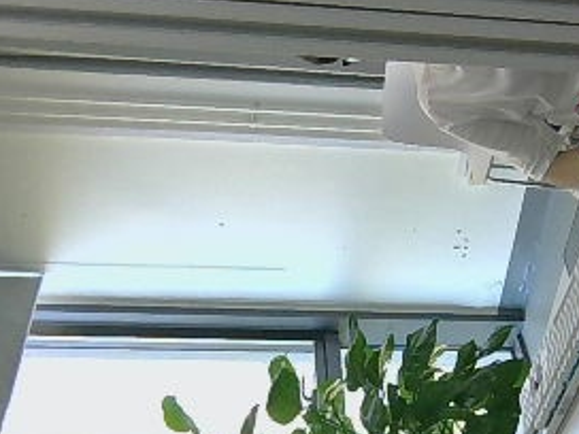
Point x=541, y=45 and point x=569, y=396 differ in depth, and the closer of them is point x=541, y=45.
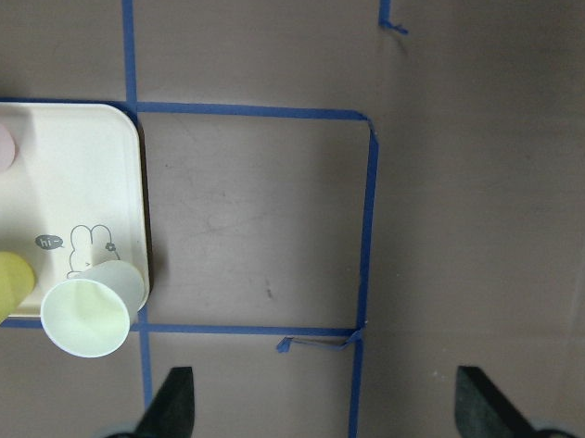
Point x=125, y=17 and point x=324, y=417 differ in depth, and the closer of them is point x=125, y=17.
